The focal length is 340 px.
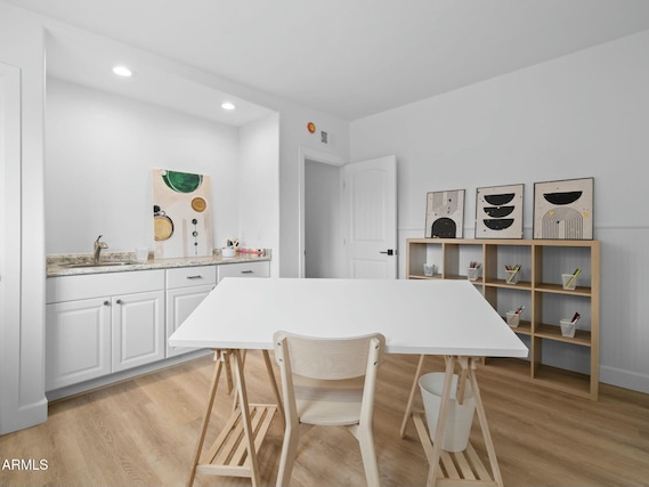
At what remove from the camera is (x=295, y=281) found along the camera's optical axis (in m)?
2.06

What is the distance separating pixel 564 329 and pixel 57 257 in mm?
4149

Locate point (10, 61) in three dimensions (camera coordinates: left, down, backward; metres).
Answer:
(1.88, -1.10, -2.06)

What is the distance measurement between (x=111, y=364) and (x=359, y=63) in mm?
3161

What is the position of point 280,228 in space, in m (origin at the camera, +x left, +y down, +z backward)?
(0.47, -0.16, -3.63)

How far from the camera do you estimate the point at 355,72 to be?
308cm

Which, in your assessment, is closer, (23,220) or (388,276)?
(23,220)

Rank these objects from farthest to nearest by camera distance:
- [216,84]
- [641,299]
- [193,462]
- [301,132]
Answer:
[301,132]
[216,84]
[641,299]
[193,462]

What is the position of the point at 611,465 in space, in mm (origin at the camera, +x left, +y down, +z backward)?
(-1465, 1132, -1691)

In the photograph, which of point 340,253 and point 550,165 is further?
point 340,253

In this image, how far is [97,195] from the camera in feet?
10.2

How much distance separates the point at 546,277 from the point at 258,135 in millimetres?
3229

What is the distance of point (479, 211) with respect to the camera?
3.25 meters

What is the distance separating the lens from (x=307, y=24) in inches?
93.6

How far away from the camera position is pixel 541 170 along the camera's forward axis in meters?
2.93

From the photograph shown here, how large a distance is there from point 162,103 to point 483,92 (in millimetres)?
3182

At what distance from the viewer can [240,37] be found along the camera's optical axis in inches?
99.3

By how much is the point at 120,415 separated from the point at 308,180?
3709 millimetres

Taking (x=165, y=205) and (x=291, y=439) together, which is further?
(x=165, y=205)

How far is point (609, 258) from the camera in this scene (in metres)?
2.60

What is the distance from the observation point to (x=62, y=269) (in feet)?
7.98

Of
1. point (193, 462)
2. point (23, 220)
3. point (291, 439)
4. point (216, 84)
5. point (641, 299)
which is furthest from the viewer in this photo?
point (216, 84)

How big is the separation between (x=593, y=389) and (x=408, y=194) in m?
2.39
